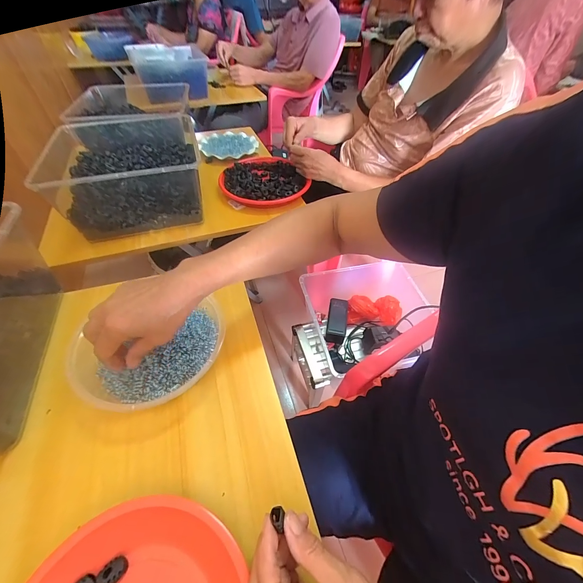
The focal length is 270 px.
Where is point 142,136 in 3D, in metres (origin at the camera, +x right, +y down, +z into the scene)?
(-0.402, -0.418, 0.739)

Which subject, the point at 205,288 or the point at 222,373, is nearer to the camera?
the point at 205,288

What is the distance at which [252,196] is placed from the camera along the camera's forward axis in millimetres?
659

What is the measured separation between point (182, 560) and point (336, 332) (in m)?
0.544

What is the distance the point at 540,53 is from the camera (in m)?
1.178

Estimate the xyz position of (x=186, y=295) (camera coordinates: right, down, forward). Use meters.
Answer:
(-0.116, 0.005, 0.301)

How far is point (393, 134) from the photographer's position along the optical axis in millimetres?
699

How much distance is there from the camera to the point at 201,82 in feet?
3.954

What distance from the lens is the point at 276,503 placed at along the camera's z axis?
28.1 centimetres

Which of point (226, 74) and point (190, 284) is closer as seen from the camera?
point (190, 284)

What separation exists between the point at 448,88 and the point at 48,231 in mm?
883

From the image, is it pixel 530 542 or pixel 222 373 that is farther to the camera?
pixel 222 373

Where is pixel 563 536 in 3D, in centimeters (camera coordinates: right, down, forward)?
(15.1, 13.6, 15.2)

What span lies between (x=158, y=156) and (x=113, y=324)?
581 millimetres

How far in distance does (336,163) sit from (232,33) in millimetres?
1988

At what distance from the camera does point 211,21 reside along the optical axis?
175.3 centimetres

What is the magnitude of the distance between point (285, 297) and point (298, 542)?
2.820 feet

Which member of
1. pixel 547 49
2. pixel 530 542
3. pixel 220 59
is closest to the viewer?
pixel 530 542

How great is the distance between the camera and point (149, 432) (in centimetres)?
31.8

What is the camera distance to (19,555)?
251 mm

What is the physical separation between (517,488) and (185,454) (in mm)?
300

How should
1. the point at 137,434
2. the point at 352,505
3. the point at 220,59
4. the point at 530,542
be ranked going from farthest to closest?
1. the point at 220,59
2. the point at 352,505
3. the point at 137,434
4. the point at 530,542

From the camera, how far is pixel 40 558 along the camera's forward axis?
0.817 feet
